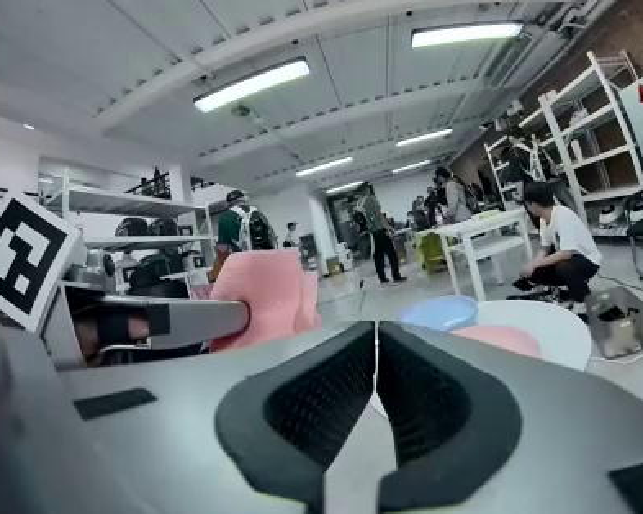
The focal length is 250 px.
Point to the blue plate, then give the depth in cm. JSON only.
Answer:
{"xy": [439, 311], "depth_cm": 69.9}

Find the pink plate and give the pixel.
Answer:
(501, 341)

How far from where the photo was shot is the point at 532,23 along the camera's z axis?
1.364 m

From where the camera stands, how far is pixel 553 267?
120.0 cm

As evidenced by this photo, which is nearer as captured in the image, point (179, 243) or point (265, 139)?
point (179, 243)

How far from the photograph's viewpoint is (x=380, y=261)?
12.502 ft

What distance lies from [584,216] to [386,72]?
3.078 m

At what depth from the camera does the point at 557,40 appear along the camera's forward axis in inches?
52.18

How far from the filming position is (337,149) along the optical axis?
14.848ft

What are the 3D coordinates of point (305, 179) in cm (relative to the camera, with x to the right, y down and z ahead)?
(-37.4, -158.6, 500.5)

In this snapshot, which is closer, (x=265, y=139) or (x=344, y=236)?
(x=265, y=139)

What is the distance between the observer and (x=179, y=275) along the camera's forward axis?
9.537ft

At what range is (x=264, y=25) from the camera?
1.565m

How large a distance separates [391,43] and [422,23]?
41.0cm

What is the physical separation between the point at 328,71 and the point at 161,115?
2135mm

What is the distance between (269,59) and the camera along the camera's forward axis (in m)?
2.060

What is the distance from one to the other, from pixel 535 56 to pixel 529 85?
0.887m

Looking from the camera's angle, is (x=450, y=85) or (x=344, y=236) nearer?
(x=450, y=85)

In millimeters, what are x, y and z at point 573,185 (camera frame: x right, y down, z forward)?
(2839, -676, 1837)
